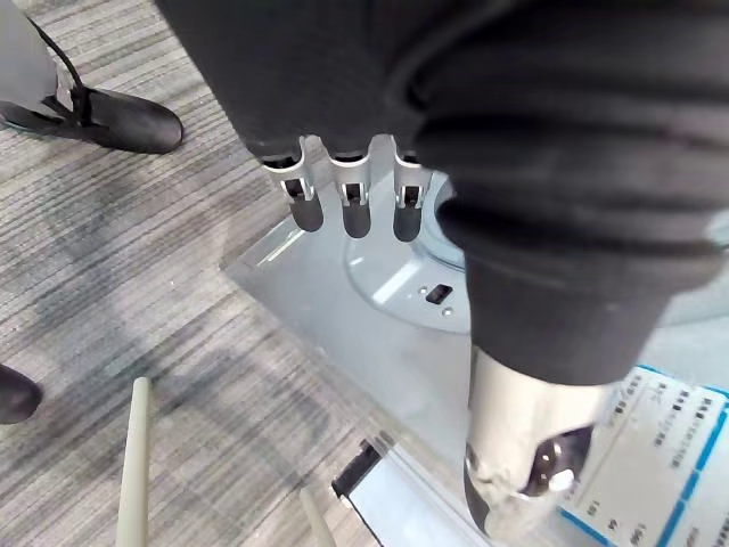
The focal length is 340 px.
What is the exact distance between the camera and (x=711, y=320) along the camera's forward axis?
0.142 m

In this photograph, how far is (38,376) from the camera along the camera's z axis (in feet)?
1.476

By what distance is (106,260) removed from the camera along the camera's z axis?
0.470m

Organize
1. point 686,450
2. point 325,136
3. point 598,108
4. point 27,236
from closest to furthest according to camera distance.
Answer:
point 598,108
point 325,136
point 686,450
point 27,236

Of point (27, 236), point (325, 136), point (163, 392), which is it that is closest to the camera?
point (325, 136)

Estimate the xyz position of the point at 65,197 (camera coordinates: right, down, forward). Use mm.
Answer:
(-395, -110, 440)

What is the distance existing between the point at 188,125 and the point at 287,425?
527mm

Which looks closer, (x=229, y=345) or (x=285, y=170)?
(x=285, y=170)

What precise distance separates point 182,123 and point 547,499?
0.586m

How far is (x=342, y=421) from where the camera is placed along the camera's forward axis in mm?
718

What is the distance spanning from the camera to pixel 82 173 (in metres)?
0.445

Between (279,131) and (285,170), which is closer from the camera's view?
(279,131)

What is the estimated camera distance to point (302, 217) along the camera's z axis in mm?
172

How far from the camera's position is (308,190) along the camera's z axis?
0.156 m

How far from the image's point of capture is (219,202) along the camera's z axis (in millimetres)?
526

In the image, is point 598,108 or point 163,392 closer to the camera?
point 598,108

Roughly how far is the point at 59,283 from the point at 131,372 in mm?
151

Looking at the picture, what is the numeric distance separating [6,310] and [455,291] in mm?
550

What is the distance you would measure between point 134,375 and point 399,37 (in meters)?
0.602

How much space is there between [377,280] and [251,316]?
35.8cm

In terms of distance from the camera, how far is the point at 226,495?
23.75 inches

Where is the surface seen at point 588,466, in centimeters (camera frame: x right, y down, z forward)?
(7.3, 6.2, 11.8)

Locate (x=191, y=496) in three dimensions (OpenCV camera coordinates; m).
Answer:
(-0.302, 0.352, 0.572)
